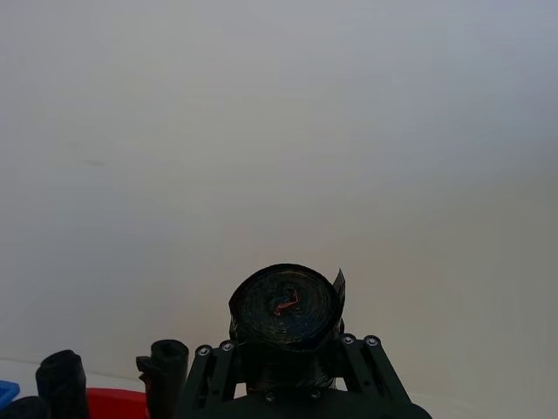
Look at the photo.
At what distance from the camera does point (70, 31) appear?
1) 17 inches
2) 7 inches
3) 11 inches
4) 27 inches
1) 17 inches
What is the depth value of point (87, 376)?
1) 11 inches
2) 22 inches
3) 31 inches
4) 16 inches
2) 22 inches
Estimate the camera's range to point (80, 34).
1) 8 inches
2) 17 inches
2) 17 inches
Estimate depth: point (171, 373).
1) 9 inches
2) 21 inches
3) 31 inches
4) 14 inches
4) 14 inches
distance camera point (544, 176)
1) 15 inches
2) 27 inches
1) 15 inches
